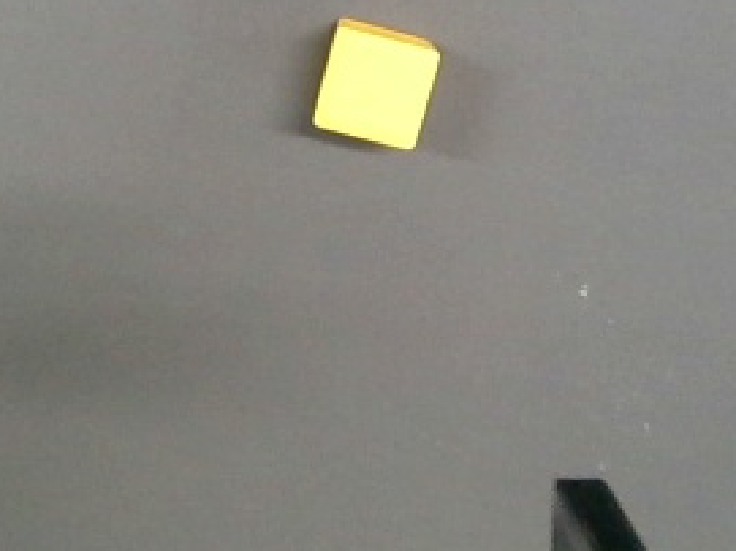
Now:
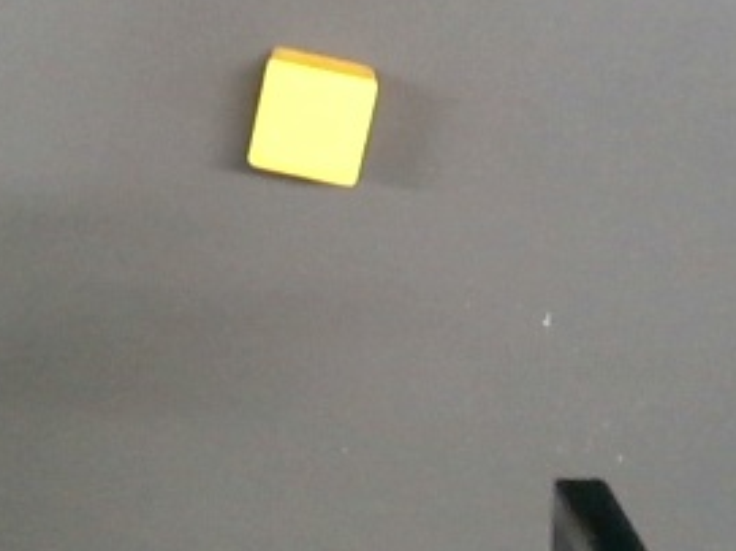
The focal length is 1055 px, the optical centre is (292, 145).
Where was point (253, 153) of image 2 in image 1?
[318, 115]
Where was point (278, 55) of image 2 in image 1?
[345, 25]
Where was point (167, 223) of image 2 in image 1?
[227, 182]
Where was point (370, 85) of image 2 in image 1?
[432, 57]
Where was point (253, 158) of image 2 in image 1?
[318, 120]
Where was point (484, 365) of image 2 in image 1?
[523, 330]
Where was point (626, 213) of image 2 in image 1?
[664, 190]
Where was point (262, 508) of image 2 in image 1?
[303, 460]
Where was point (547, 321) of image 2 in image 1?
[584, 291]
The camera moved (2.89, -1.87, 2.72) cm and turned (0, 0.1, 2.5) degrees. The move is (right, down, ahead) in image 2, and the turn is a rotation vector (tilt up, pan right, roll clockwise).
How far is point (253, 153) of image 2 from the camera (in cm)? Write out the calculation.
Same point in image 1: (318, 115)
Lens distortion: small
Corrected for the turn = (318, 115) rotated by (0, -0.1, -2.5) degrees = (315, 114)
Parallax in x = 315 - 253 = 62 px
Pixels from centre = 315 - 292 = 23 px
Depth = (focal length * move right - pixels from centre * move ahead) / parallax = (1055 * 2.89 - 23 * 2.72) / 62 = (3048.95 - 62.56) / 62 = 2986.39 / 62 = 48.2 cm
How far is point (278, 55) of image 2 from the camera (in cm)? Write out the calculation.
Same point in image 1: (345, 25)
Lens distortion: small
Corrected for the turn = (345, 25) rotated by (0, -0.1, -2.5) degrees = (338, 23)
Parallax in x = 338 - 278 = 60 px
Pixels from centre = 338 - 292 = 46 px
Depth = (focal length * move right - pixels from centre * move ahead) / parallax = (1055 * 2.89 - 46 * 2.72) / 60 = (3048.95 - 125.12) / 60 = 2923.83 / 60 = 48.7 cm
